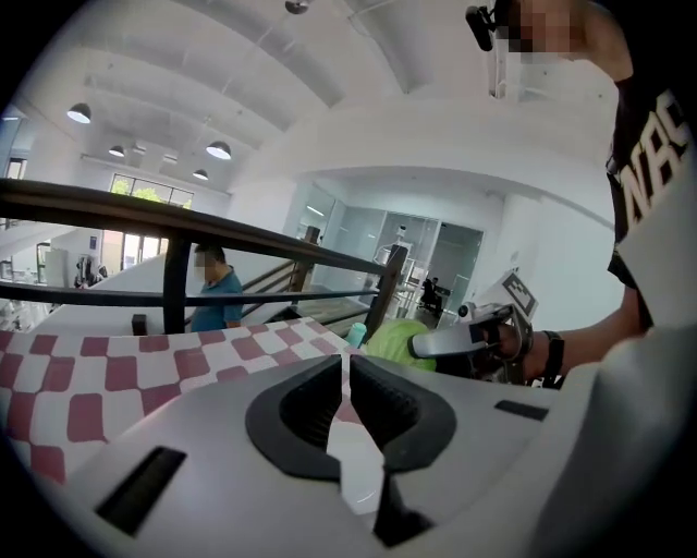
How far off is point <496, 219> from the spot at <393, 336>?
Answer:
It comes to 3.61 meters.
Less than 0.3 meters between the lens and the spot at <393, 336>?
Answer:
Yes
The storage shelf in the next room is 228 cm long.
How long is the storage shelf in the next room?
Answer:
228 cm
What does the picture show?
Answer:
A fisheye view past a gripper's black jaws shows a checkered tabletop, a person holding a device near a green object, and another person beyond a railing in a bright white room.
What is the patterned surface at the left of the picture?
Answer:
It is a tabletop with a red and white checkered covering.
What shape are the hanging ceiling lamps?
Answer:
Dome-shaped
